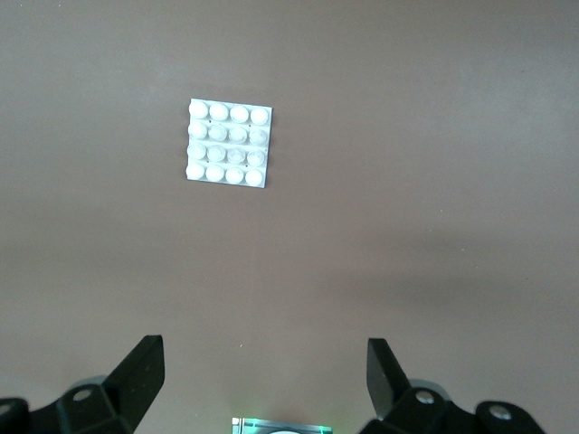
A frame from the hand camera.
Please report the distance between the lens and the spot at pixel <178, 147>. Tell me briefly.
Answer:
The depth is 56.6cm.
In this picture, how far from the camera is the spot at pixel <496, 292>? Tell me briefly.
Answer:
60.0cm, roughly.
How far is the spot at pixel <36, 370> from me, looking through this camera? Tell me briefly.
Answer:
It's roughly 66.6cm from the lens.
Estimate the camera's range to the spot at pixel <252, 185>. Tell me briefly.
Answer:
It's about 57.4cm away.
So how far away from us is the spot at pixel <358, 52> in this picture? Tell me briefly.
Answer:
About 52.6cm.
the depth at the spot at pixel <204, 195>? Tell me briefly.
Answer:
58.2cm.
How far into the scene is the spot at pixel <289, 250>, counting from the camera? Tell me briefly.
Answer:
It's about 59.7cm away.
